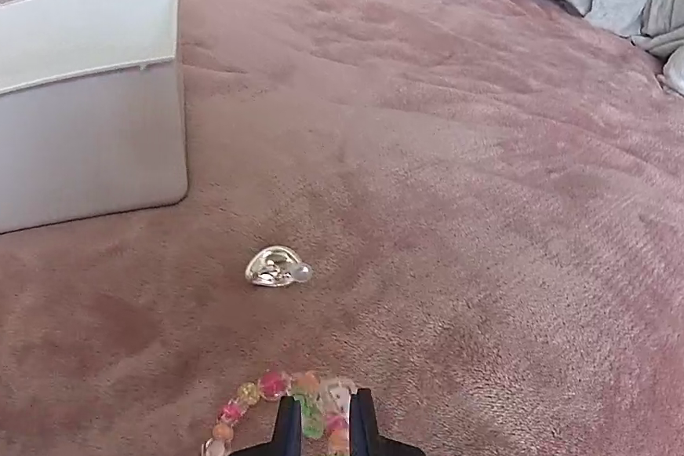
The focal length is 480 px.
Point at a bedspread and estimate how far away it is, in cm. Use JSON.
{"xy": [651, 327], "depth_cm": 18.5}
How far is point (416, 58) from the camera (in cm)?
42.0
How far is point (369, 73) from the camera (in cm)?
38.4
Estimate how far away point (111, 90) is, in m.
0.194
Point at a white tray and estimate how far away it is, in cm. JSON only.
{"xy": [33, 111], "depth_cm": 18.7}
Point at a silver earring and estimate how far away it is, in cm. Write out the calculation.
Location: (277, 268)
Edge pixels: (247, 266), (309, 266)
Span in pixels = 309 − 247 = 62 px
True span ≈ 2.8 cm
Distance = focal length × true span / span in pixels = 480 × 2.8 / 62 = 21.7 cm
